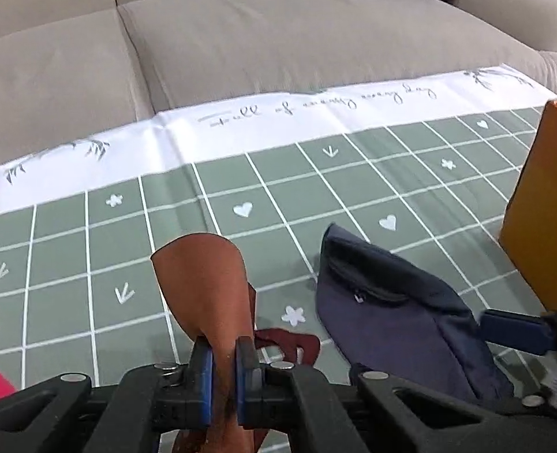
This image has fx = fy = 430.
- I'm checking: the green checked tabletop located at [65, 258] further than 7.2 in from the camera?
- yes
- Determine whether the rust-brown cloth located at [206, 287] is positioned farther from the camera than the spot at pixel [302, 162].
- no
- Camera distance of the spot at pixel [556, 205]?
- 22.2 cm
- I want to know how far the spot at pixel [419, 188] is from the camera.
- 33.3 cm
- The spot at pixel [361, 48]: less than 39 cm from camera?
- no
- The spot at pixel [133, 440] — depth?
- 6.3 cm
